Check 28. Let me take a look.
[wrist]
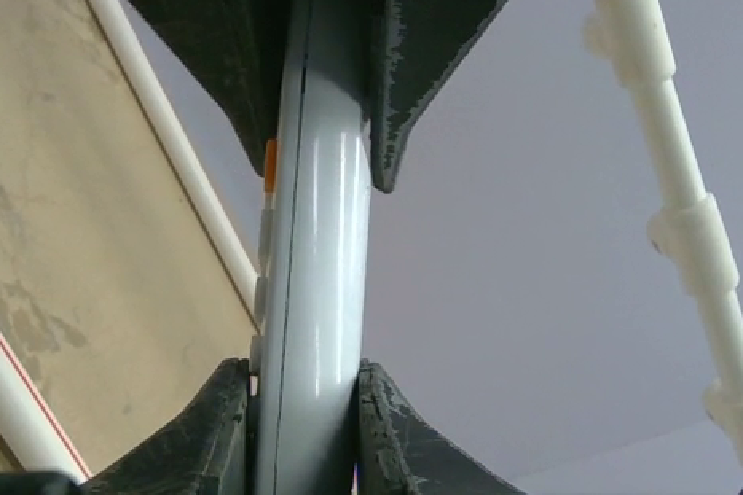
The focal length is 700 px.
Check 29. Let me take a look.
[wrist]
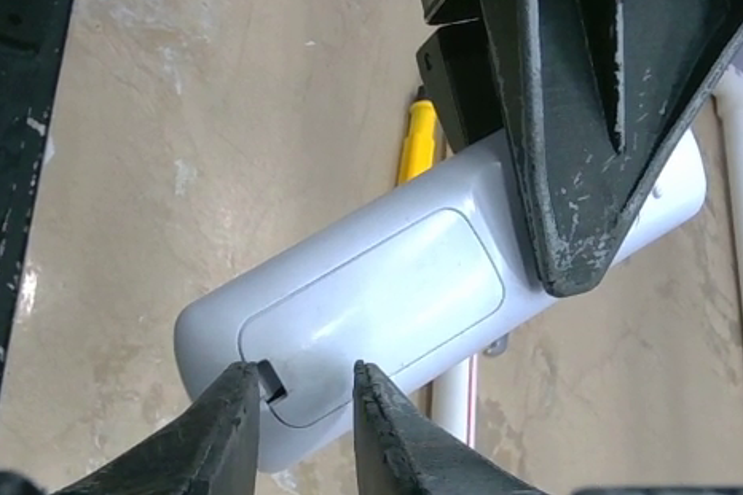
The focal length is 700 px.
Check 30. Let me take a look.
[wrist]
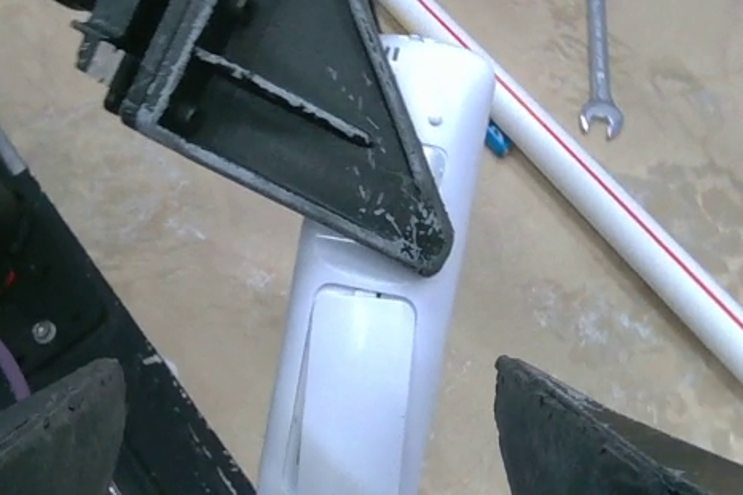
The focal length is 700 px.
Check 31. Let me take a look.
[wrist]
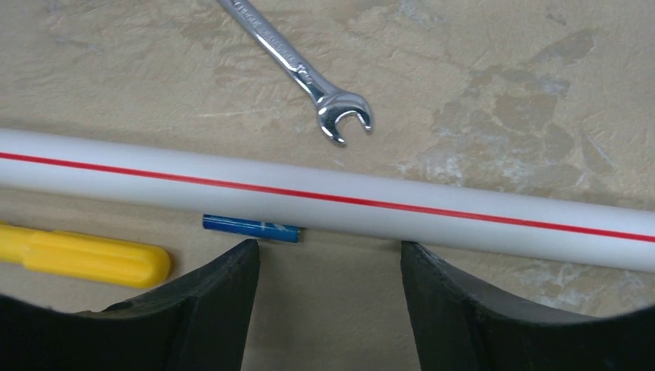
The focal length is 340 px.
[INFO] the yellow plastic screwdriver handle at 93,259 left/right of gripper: left
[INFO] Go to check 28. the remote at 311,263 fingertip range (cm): 3
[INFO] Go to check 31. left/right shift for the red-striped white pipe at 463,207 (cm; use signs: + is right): 5
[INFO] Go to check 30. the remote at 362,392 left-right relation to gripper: right
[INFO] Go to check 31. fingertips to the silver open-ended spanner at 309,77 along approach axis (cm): 6
